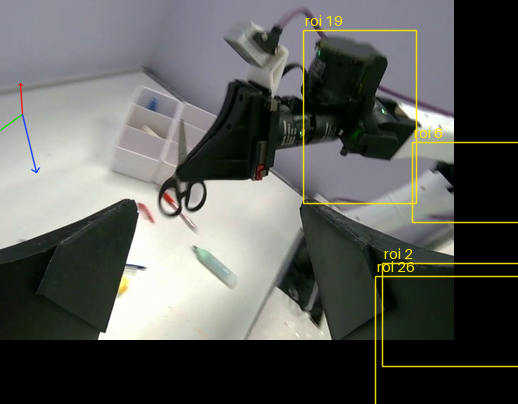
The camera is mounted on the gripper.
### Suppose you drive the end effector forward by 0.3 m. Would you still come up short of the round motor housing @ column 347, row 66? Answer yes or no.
no

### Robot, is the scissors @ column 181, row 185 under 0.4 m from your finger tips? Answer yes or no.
yes

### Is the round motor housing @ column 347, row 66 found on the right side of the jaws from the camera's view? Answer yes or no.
yes

